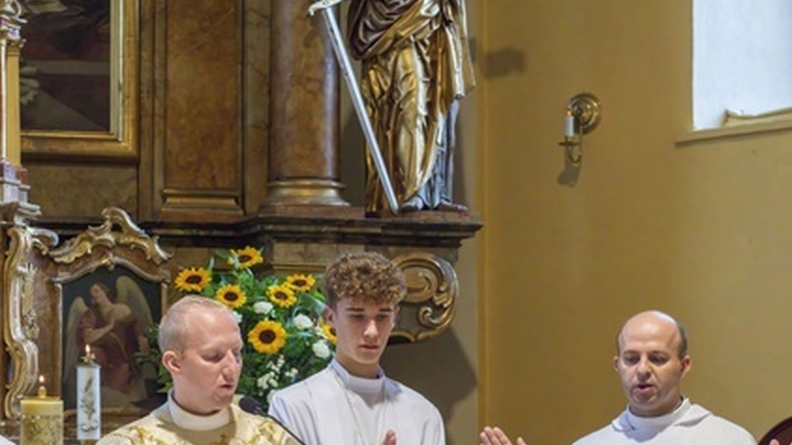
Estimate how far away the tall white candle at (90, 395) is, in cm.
768.8
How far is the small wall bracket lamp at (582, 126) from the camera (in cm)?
1044.5
